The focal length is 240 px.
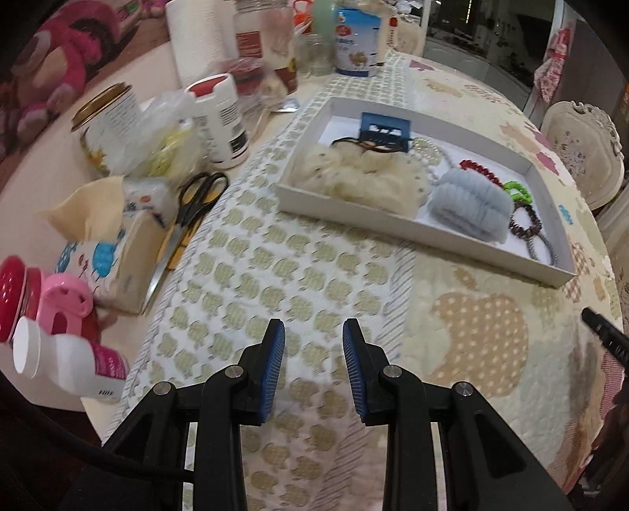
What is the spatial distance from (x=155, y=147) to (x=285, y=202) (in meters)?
0.164

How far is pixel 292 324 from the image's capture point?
0.170 metres

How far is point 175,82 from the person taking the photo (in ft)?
0.859

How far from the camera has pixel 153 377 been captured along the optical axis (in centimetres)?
14.6

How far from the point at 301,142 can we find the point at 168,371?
0.243 metres

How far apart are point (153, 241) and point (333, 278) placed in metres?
0.171

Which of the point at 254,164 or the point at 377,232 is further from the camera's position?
the point at 254,164

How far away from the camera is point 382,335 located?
165mm

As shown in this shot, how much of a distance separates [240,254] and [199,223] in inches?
2.55

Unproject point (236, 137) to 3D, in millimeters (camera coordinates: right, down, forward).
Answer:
(-86, -140, 232)

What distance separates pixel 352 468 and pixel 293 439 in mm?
46

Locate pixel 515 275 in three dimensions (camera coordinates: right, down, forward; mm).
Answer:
(203, 11, 183)

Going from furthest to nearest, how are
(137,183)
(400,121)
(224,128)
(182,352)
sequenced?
(400,121) > (224,128) > (137,183) > (182,352)

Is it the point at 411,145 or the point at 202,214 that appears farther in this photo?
the point at 411,145

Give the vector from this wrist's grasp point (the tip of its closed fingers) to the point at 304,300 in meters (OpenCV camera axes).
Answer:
(-0.007, -0.008, 0.048)

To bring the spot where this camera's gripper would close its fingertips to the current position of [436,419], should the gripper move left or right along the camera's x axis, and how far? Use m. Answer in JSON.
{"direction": "right", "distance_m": 0.040}

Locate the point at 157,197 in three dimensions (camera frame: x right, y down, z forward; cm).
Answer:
(-15.1, -6.4, 19.0)

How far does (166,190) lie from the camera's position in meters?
0.199

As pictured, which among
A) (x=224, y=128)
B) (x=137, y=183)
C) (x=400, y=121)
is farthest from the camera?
(x=400, y=121)

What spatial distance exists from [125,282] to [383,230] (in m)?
0.224

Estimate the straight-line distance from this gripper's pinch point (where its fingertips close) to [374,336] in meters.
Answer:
0.058

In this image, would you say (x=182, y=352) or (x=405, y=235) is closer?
(x=182, y=352)

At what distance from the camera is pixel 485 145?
0.850ft

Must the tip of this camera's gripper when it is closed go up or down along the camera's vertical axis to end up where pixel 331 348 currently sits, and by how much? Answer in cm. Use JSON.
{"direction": "down", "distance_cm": 2.4}

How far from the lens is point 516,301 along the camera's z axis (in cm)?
17.1

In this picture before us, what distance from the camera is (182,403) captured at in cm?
6.4

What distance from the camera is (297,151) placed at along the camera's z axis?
0.219m
